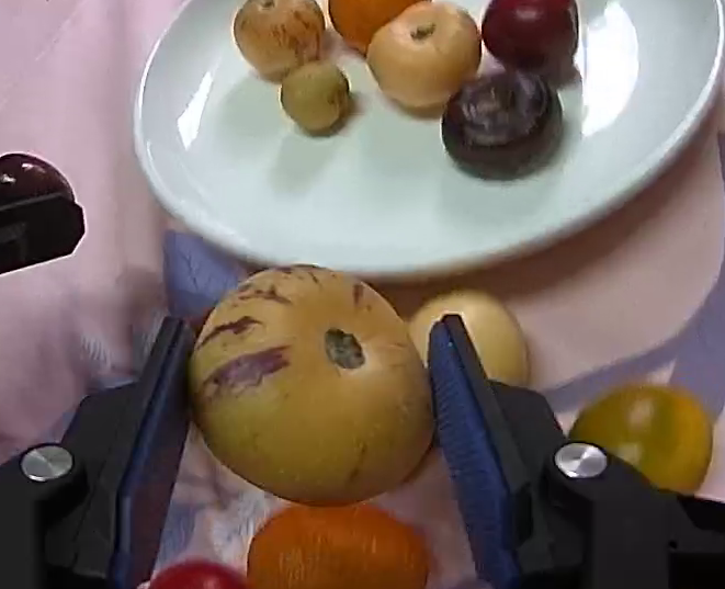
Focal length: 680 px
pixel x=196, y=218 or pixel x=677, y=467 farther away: pixel x=196, y=218
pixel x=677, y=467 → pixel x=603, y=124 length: 137 millimeters
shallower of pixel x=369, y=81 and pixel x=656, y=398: pixel x=656, y=398
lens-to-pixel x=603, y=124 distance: 236 millimeters
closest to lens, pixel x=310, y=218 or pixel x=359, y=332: pixel x=359, y=332
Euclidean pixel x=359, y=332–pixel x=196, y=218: 136 millimeters
